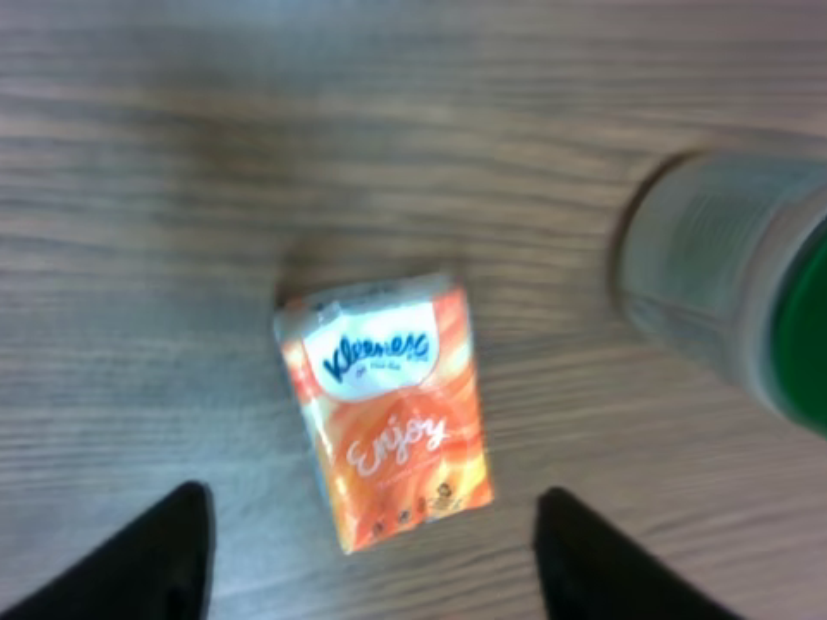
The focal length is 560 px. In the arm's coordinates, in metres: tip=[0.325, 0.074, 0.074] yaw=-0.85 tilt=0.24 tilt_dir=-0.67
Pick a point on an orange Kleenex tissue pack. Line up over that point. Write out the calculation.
Orange Kleenex tissue pack: at (390, 409)
Where the gripper would land: (330, 363)
Gap right in the picture: about 0.016 m
Gap up in the picture: about -0.015 m
Picture right, in the arm's axes = (cos(yaw), sin(yaw)) = (cos(-0.85), sin(-0.85)) = (0.660, -0.751)
Picture up, in the arm's axes = (-sin(yaw), cos(yaw)) = (0.751, 0.660)
Move = gap right * picture right + gap up * picture up = 0.016 * (0.660, -0.751) + (-0.015) * (0.751, 0.660) = (-0.001, -0.022) m
Target = tip + move = (0.325, 0.074) + (-0.001, -0.022) = (0.324, 0.052) m
Distance to move = sqrt((-0.001)^2 + (-0.022)^2) = 0.022 m
Lined up to begin with (within 0.02 m)? 0.022 >= 0.02, so no
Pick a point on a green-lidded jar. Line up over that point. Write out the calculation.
Green-lidded jar: at (800, 310)
Where the gripper would land: (330, 363)
Gap right in the picture: about 0.098 m
Gap up in the picture: about 0.023 m
Picture right, in the arm's axes = (cos(yaw), sin(yaw)) = (cos(-0.85), sin(-0.85)) = (0.660, -0.751)
Picture up, in the arm's axes = (-sin(yaw), cos(yaw)) = (0.751, 0.660)
Move = gap right * picture right + gap up * picture up = 0.098 * (0.660, -0.751) + 0.023 * (0.751, 0.660) = (0.082, -0.058) m
Target = tip + move = (0.325, 0.074) + (0.082, -0.058) = (0.407, 0.016) m
Distance to move = sqrt(0.082^2 + (-0.058)^2) = 0.100 m
Lined up to begin with (within 0.02 m)? 0.100 >= 0.02, so no
